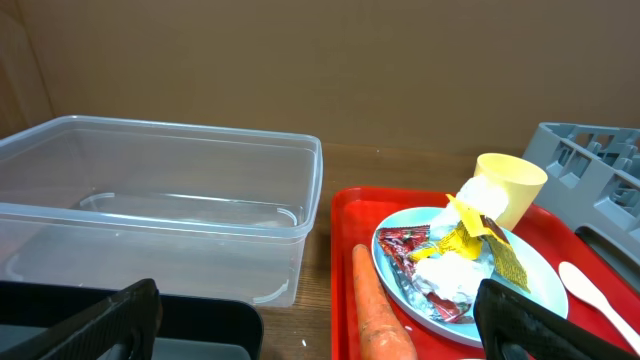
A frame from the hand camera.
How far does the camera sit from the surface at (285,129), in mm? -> Around 614 millimetres.
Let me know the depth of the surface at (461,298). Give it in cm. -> Around 26.5 centimetres.
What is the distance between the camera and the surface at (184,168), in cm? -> Around 41.0 centimetres.
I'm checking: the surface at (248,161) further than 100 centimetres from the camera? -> No.
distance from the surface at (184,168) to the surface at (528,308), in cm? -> Around 40.4 centimetres.
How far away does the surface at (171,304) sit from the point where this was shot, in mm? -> Around 239 millimetres.
